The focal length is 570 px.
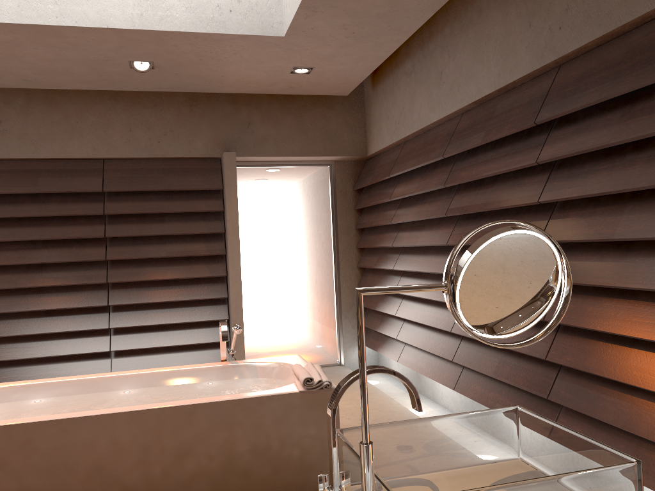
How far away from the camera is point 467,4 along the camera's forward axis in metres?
3.43

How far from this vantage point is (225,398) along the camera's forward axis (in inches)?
101

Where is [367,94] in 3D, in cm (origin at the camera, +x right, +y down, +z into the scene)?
(37, -141, 527)

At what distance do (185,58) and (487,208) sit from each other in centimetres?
227

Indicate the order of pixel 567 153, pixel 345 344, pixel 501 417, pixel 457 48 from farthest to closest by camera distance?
1. pixel 345 344
2. pixel 457 48
3. pixel 567 153
4. pixel 501 417

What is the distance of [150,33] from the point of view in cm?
342

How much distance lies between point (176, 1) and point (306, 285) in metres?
2.87

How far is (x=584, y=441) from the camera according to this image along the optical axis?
39.6 inches

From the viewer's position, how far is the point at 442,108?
150 inches

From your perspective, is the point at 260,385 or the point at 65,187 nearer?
the point at 260,385

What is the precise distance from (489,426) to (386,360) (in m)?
4.26

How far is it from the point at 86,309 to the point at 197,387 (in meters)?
2.05

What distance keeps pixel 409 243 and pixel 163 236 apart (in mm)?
2128

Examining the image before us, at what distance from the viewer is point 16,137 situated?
460 cm

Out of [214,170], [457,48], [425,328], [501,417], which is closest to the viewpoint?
[501,417]

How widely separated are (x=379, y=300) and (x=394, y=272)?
39 cm

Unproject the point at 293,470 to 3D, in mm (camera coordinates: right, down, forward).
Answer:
(-158, 1039, 2621)

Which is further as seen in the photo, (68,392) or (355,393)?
(355,393)

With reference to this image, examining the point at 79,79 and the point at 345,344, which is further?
the point at 345,344

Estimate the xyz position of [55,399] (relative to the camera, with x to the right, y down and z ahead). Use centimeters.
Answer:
(-145, 83, 303)

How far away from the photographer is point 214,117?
4998 mm

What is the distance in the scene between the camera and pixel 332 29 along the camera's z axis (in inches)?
137

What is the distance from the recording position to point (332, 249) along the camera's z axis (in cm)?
555
